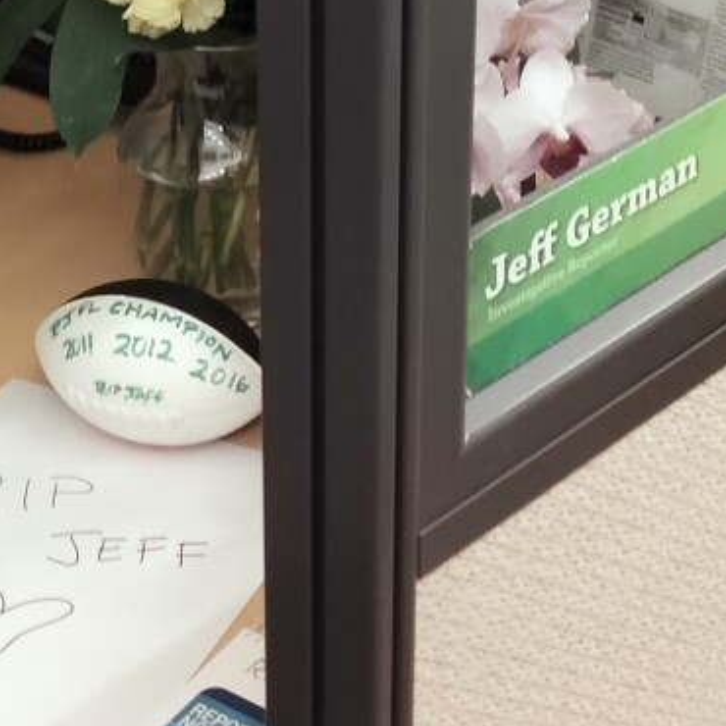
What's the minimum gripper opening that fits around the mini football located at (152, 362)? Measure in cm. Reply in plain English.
The estimated width of the mini football located at (152, 362) is 8.0 cm.
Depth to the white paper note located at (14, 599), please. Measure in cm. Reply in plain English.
Measured from the camera, the white paper note located at (14, 599) is 146.4 cm away.
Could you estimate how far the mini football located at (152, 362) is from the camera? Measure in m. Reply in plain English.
The distance from the camera to the mini football located at (152, 362) is 1.520 m.
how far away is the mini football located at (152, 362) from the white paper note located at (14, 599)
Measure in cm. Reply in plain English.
Taking depth into account, the white paper note located at (14, 599) and the mini football located at (152, 362) are 13.8 cm apart.
